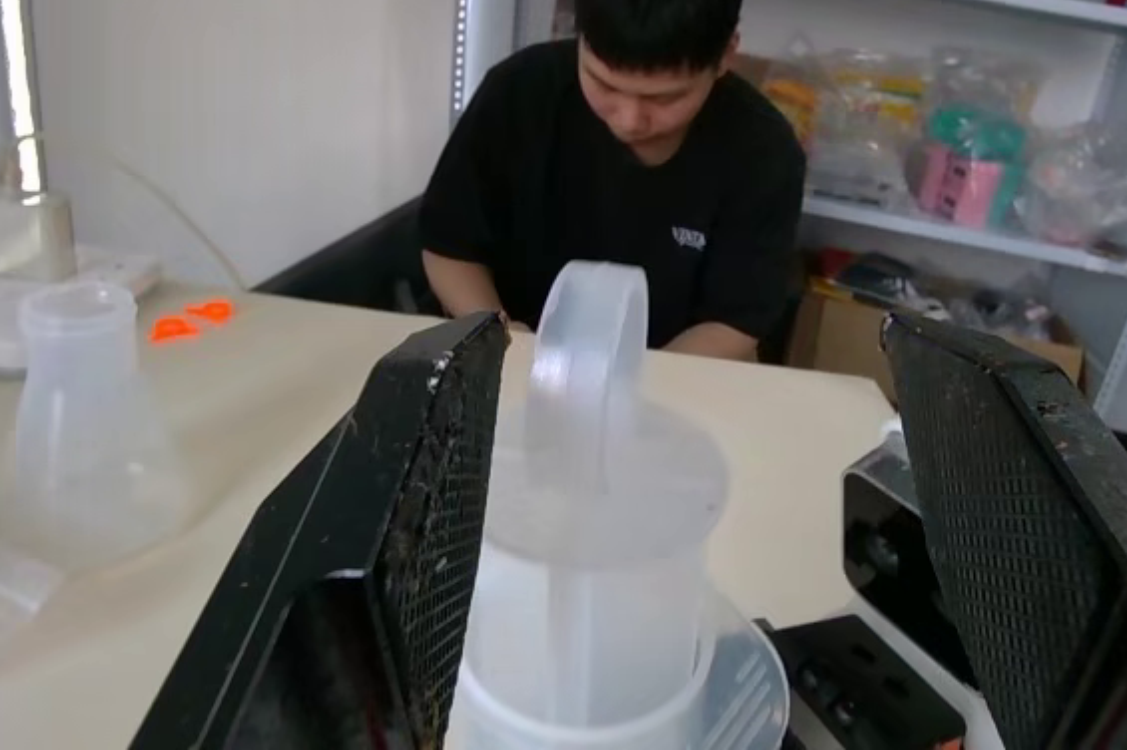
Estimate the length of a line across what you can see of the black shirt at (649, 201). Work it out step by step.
Real size ~ 45.3 cm
Endpoints: (440, 162), (795, 229)
Size in the image = sqrt((795 - 440)**2 + (229 - 162)**2) = 361 px
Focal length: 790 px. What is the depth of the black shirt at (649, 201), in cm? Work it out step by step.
Distance from the camera = focal length * real size / size in the image = 790 * 45.3 / 361 = 99.1 cm
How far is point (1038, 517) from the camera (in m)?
0.069
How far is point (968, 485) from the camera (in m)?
0.081
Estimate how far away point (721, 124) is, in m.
0.946
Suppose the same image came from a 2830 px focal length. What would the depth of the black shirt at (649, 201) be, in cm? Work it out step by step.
Distance from the camera = focal length * real size / size in the image = 2830 * 45.3 / 361 = 355.1 cm
